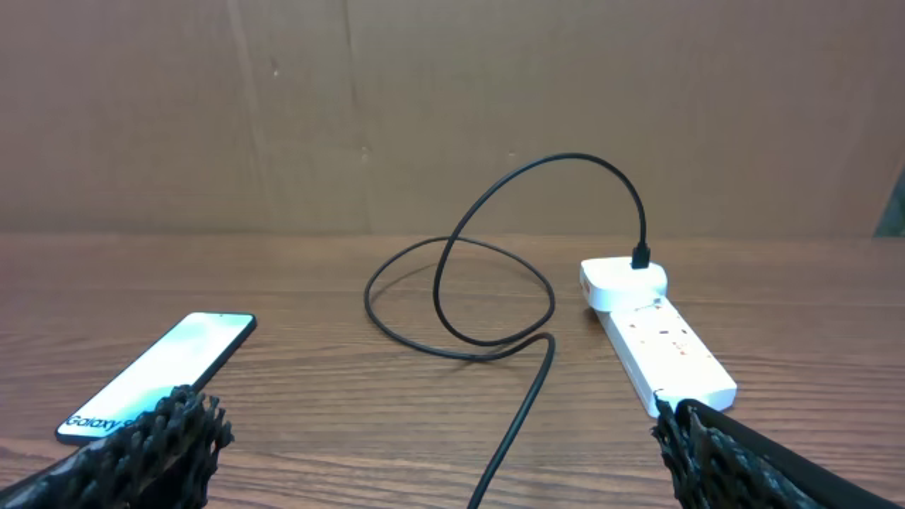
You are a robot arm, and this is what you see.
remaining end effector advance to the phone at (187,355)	0.250 m.
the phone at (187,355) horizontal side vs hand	Left.
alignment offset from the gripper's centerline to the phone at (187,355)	Left: 0.229 m, then down: 0.175 m.
